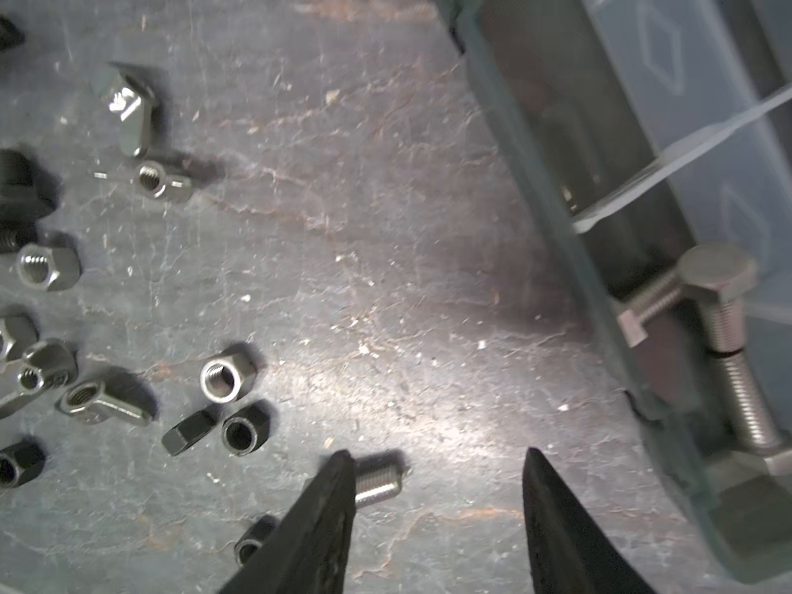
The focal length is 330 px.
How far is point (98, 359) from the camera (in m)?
0.197
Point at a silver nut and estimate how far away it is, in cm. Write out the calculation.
Position in the image: (46, 267)
Edges: (45, 291), (50, 247)
Span in the image = √((50 − 45)² + (291 − 247)²) = 44 px
Actual span ≈ 2.3 cm
Depth = focal length × actual span ÷ span in the image = 330 × 2.3 ÷ 44 = 17.2 cm
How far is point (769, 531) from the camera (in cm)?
13.4
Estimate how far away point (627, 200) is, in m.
0.109
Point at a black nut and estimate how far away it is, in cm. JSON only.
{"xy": [177, 440], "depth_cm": 17.3}
